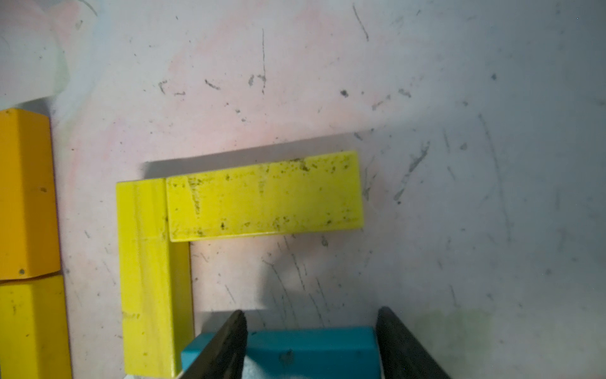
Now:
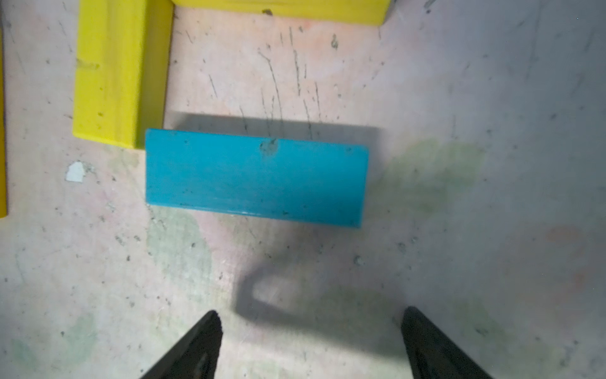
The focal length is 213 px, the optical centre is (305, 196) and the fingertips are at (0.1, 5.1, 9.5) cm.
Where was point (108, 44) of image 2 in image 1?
[144, 297]
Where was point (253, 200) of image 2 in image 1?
out of view
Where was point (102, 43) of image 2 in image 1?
[140, 296]
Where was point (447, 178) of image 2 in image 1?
[462, 346]
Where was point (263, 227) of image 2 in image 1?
out of view
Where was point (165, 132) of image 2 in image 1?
[197, 352]
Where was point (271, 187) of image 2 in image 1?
out of view
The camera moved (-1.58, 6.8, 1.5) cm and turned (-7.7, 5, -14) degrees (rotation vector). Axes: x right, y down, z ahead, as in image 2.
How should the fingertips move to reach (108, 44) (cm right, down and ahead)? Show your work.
Same point in image 1: (144, 297)
Lens distortion: small, but non-square pixels can throw off triangulation
Depth: about 8.5 cm
Right of the camera: about -7.9 cm
Down from the camera: about -5.7 cm
Offset = (right, down, depth) - fingertips = (-7.9, -5.7, 8.5) - (0.1, 5.1, 9.5) = (-8.0, -10.8, -1.0) cm
Is that point where the fingertips would close? no
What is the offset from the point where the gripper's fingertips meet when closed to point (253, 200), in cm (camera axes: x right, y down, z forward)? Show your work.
Same point in image 1: out of view, so can't triangulate
Depth: about 8.4 cm
Right of the camera = (x - centre x) * depth / focal length = (253 - 305) * 8.4 / 213 = -2.1 cm
Down from the camera = (y - centre y) * depth / focal length = (200 - 196) * 8.4 / 213 = 0.2 cm
Offset = (right, down, depth) - fingertips = (-2.1, 0.2, 8.4) - (0.1, 5.1, 9.5) = (-2.2, -4.9, -1.1) cm
Is that point where the fingertips would close? no
